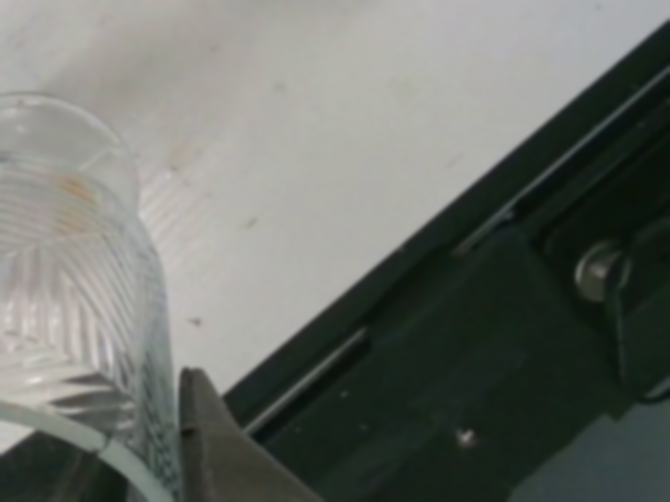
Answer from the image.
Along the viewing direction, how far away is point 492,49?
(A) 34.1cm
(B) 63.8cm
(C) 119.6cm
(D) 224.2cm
(A) 34.1cm
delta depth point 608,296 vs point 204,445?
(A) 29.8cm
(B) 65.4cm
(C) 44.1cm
(A) 29.8cm
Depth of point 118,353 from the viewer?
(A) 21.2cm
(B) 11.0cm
(B) 11.0cm
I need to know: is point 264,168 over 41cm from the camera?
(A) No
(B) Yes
(A) No
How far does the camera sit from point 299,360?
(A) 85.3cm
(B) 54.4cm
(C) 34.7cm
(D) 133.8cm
(C) 34.7cm
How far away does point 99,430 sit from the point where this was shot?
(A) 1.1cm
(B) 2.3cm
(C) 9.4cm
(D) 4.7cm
(C) 9.4cm
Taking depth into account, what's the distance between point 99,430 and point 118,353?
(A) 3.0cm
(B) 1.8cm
(B) 1.8cm
